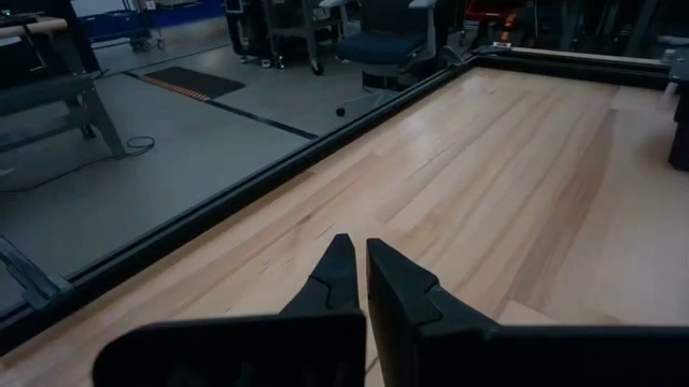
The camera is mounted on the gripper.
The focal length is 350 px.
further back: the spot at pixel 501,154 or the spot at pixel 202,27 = spot at pixel 202,27
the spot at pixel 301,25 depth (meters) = 3.7
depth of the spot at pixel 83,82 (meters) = 2.1
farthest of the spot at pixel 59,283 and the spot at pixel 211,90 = spot at pixel 211,90
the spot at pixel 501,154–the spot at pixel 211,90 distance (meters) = 3.5
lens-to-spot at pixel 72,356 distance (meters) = 0.2
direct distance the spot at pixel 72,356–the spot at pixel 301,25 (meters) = 4.0
